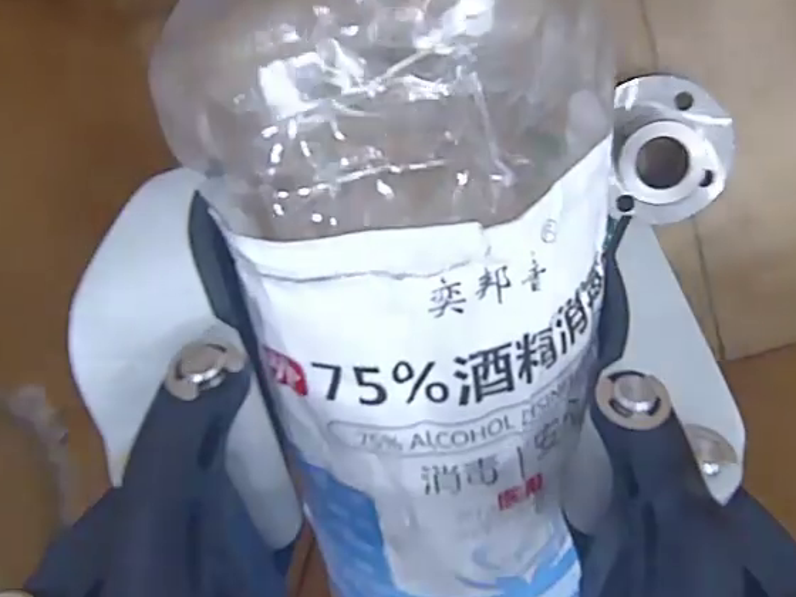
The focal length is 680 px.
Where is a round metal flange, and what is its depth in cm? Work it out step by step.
Location: (673, 132)
Endpoints: (672, 222), (674, 76)
Size in pixels = sqrt((674 - 672)^2 + (222 - 76)^2) = 146 px
Physical size: about 5.2 cm
Distance = focal length * physical size / size in pixels = 680 * 5.2 / 146 = 24.2 cm
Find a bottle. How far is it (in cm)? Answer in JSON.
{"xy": [381, 76], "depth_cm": 7.7}
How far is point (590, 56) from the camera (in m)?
0.088
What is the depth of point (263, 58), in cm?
7.8
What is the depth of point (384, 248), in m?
0.083
